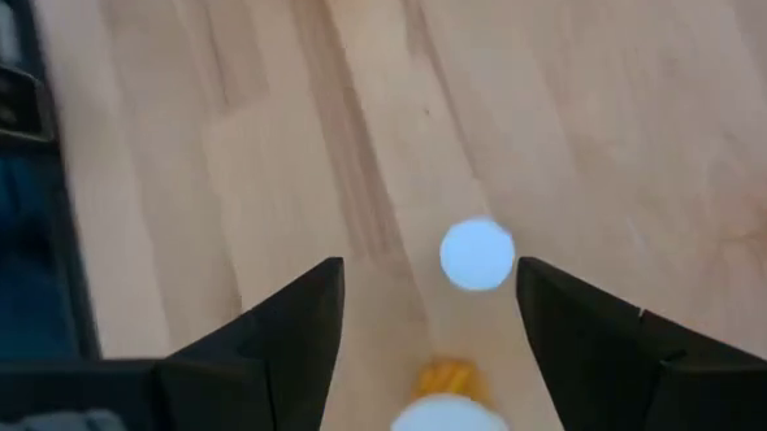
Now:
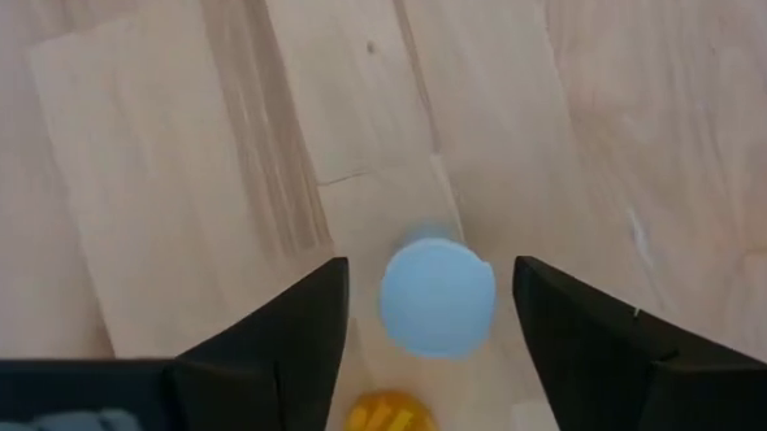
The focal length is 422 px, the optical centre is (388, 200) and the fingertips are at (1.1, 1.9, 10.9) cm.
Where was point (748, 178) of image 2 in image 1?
[712, 187]
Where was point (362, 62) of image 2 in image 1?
[420, 121]
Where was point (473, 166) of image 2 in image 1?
[505, 189]
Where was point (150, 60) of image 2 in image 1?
[279, 127]
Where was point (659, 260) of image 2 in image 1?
[654, 253]
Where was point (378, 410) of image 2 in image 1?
[442, 370]
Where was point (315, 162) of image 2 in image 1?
[390, 192]
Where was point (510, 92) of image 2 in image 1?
[525, 135]
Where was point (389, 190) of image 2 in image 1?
[443, 208]
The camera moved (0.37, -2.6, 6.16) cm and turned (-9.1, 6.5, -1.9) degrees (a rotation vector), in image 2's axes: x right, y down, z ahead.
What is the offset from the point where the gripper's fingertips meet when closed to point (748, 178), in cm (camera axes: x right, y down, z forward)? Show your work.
In image 1: (712, 187)
Lens distortion: small
Corrected for the turn = (712, 187) rotated by (9.1, -6.5, 1.9) degrees = (647, 132)
Parallax in x = 647 - 748 = -101 px
Pixels from centre = 647 - 388 = 259 px
Depth = (focal length × move right - pixels from centre × move ahead) / parallax = (422 × 0.37 - 259 × 6.16) / (-101) = (156.14 - 1595.44) / (-101) = -1439.3 / (-101) = 14.3 cm
Right of the camera ≈ 12.4 cm
Down from the camera ≈ -0.8 cm
Offset = (right, down, depth) - fingertips = (12.4, -0.8, 14.3) - (1.1, 1.9, 10.9) = (11.3, -2.7, 3.4) cm
Would the fingertips close on that exact spot? no
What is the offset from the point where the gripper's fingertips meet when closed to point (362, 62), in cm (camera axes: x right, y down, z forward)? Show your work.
In image 1: (420, 121)
Lens distortion: small, but the point shifts too little to triangulate reliably
Depth ≈ 15.0 cm
Right of the camera = (x - centre x) × depth / focal length = (362 - 388) × 15.0 / 422 = -0.9 cm
Down from the camera = (y - centre y) × depth / focal length = (62 - 200) × 15.0 / 422 = -4.9 cm
Offset = (right, down, depth) - fingertips = (-0.9, -4.9, 15.0) - (1.1, 1.9, 10.9) = (-2.0, -6.8, 4.1) cm
Would the fingertips close on that exact spot? no
